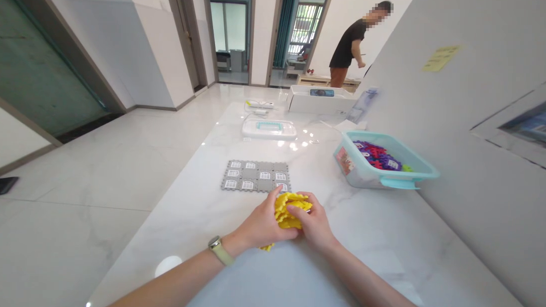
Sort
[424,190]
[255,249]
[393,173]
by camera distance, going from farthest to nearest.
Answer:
1. [424,190]
2. [393,173]
3. [255,249]

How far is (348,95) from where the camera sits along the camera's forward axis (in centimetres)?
103.0

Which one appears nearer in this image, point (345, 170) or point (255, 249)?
point (255, 249)

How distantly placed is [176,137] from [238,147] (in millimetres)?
1459

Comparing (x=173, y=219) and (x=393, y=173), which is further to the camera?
(x=393, y=173)

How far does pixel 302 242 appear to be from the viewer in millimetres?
324

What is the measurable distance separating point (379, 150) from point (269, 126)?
1.434 ft

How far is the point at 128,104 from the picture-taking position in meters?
2.15

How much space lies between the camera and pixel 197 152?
528 mm

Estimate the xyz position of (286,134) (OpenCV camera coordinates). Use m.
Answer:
(0.058, -0.110, 0.692)

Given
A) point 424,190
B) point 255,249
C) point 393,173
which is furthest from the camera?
point 424,190

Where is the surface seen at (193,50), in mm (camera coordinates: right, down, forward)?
(-1423, -2410, 2697)

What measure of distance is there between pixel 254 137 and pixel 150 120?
1998 millimetres

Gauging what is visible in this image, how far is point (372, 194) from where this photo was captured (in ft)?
1.53

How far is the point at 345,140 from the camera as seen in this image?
511mm

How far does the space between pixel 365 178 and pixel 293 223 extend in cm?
26.0

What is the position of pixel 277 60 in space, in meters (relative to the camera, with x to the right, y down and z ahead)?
(0.124, -4.166, 5.412)

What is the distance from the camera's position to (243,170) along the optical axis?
18.65 inches

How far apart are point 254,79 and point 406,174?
4229mm

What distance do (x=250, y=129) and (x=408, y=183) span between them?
56.8 centimetres

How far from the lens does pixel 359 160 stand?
444mm

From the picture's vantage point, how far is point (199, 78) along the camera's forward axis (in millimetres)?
3179
